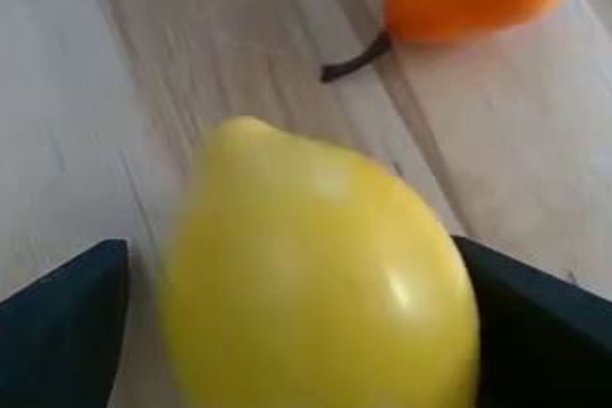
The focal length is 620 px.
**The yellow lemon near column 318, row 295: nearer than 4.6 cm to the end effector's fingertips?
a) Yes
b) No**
a

